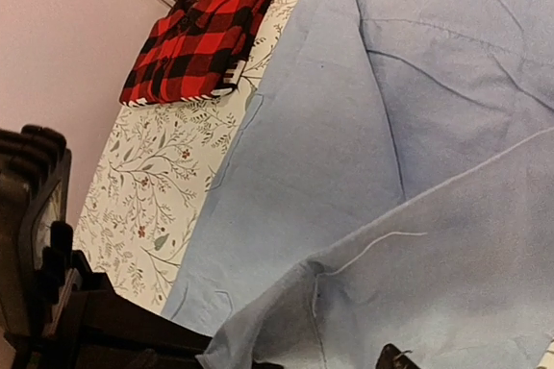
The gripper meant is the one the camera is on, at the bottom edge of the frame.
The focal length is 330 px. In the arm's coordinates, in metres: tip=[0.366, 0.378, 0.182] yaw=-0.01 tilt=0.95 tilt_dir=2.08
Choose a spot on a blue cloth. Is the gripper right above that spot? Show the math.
Blue cloth: pixel (407, 75)
Spot straight below the gripper: (391, 327)
Offset right in the picture: about 0.047 m
Offset up in the picture: about 0.207 m
Picture right, in the arm's axes = (cos(yaw), sin(yaw)) = (cos(-0.01), sin(-0.01)) = (1.000, -0.010)
Picture up, in the arm's axes = (-sin(yaw), cos(yaw)) = (0.010, 1.000)
Move = offset right * picture right + offset up * picture up = 0.047 * (1.000, -0.010) + 0.207 * (0.010, 1.000) = (0.049, 0.207) m
Goal = tip + move = (0.366, 0.378) + (0.049, 0.207) = (0.415, 0.585) m
Distance to move = sqrt(0.049^2 + 0.207^2) = 0.213 m
Lined up (within 0.02 m)? 0.213 >= 0.02, so no
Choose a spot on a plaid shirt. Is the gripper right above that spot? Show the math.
Plaid shirt: pixel (195, 53)
Spot straight below the gripper: (391, 327)
Offset right in the picture: about -0.196 m
Offset up in the picture: about 0.346 m
Picture right, in the arm's axes = (cos(yaw), sin(yaw)) = (cos(-0.01), sin(-0.01)) = (1.000, -0.010)
Picture up, in the arm's axes = (-sin(yaw), cos(yaw)) = (0.010, 1.000)
Move = offset right * picture right + offset up * picture up = -0.196 * (1.000, -0.010) + 0.346 * (0.010, 1.000) = (-0.193, 0.348) m
Goal = tip + move = (0.366, 0.378) + (-0.193, 0.348) = (0.173, 0.726) m
Distance to move = sqrt((-0.193)^2 + 0.348^2) = 0.398 m
Lined up (within 0.02 m)? 0.398 >= 0.02, so no
